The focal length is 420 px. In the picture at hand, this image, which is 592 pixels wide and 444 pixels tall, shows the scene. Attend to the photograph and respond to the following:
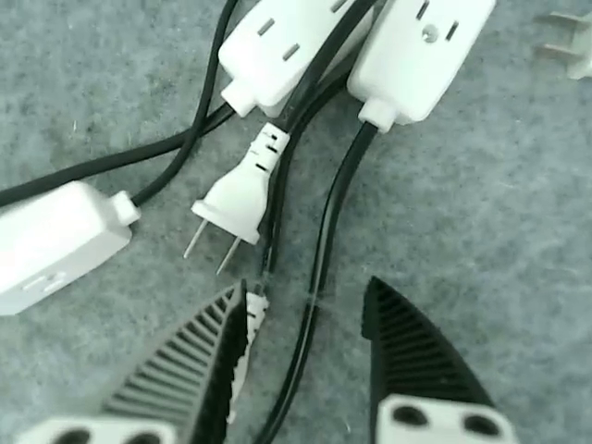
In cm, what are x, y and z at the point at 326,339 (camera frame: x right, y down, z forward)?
(1.2, 3.9, 13.3)

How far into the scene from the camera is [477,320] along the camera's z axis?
135mm

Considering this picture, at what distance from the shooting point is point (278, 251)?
134mm

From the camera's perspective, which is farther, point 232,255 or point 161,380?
point 232,255

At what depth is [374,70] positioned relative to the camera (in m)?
0.129

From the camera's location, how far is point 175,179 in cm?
13.2

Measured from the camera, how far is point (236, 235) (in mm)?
126

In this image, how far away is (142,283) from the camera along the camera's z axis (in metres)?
0.130

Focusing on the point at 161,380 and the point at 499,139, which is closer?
the point at 161,380

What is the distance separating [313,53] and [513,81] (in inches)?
2.59

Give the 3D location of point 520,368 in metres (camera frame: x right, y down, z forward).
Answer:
(0.074, 0.048, 0.135)

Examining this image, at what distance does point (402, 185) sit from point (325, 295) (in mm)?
43

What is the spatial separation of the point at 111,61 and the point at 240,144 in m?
0.048

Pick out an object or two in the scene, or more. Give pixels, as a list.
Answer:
- black cord (319, 269)

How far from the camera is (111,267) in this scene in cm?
13.0

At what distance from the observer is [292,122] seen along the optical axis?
0.426 ft

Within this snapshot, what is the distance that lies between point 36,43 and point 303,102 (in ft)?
0.288
